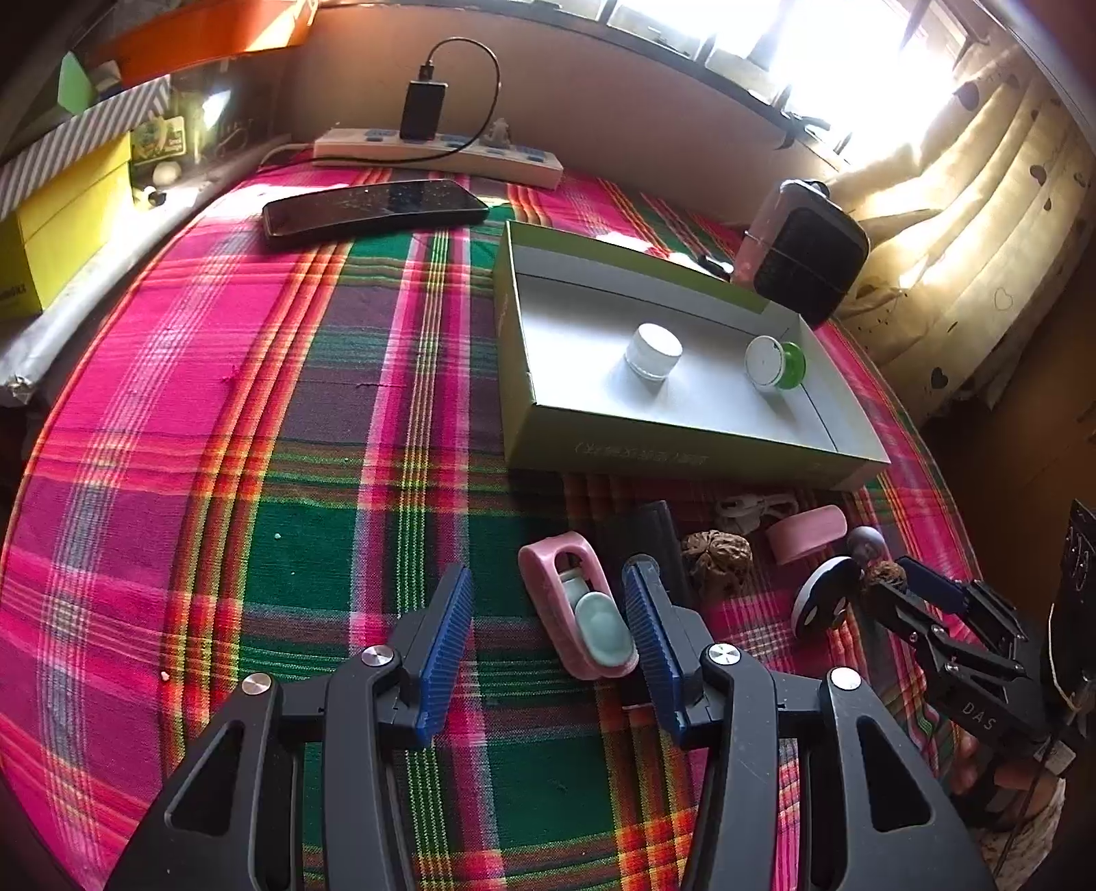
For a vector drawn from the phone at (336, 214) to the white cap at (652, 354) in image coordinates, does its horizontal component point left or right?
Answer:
right
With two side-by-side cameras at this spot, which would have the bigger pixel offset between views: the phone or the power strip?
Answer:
the phone
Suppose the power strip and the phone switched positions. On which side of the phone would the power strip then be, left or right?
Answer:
left
